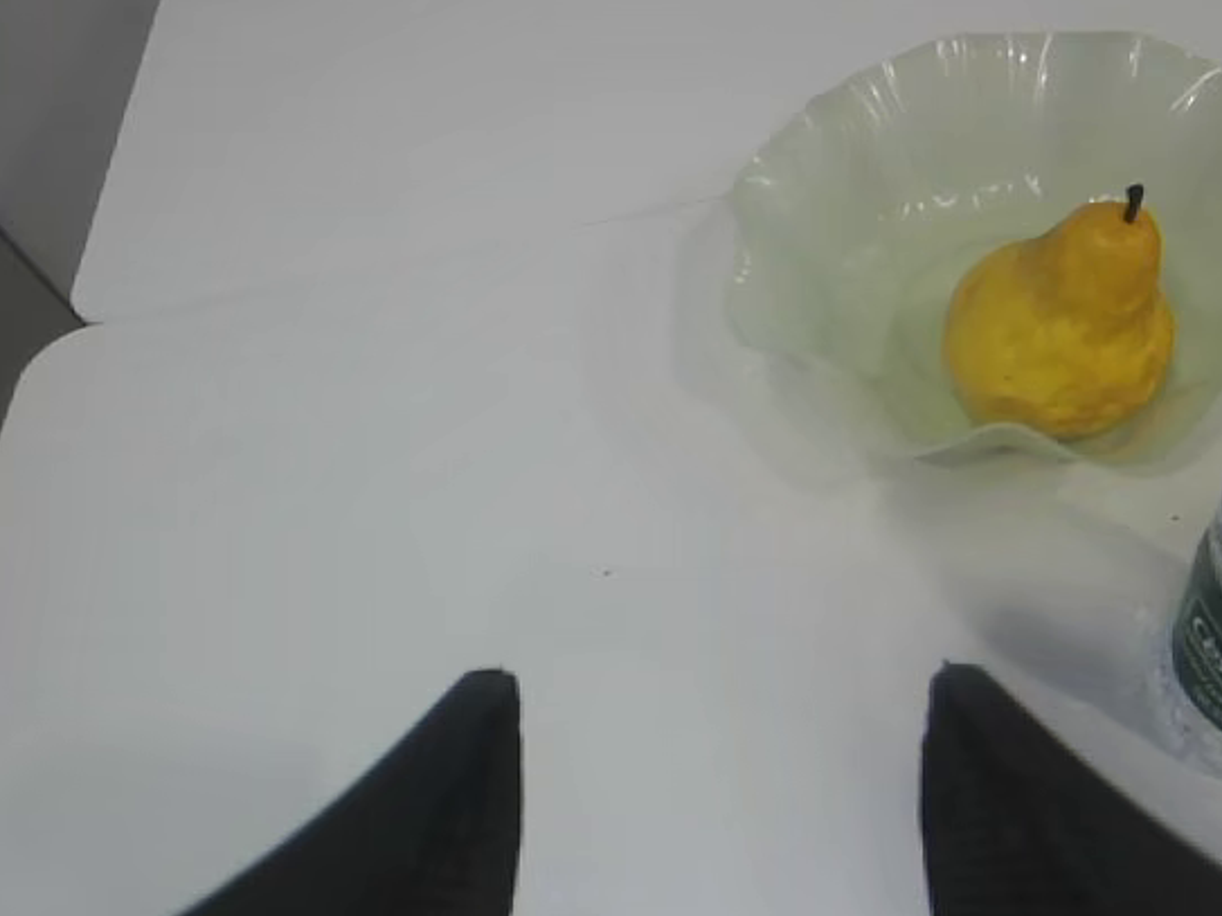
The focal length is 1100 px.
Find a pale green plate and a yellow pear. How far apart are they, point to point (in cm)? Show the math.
Pale green plate: pixel (959, 147), depth: about 46.4 cm
Yellow pear: pixel (1061, 322), depth: about 34.8 cm
Offset in the image plane: about 8.7 cm
Depth offset = 46.4 - 34.8 = 11.6 cm
Total distance = sqrt(offset in the image plane^2 + depth offset^2) = sqrt(8.7^2 + 11.6^2) = 14.5 cm
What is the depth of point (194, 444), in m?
0.462
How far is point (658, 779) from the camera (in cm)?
34.4
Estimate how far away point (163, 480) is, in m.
0.452
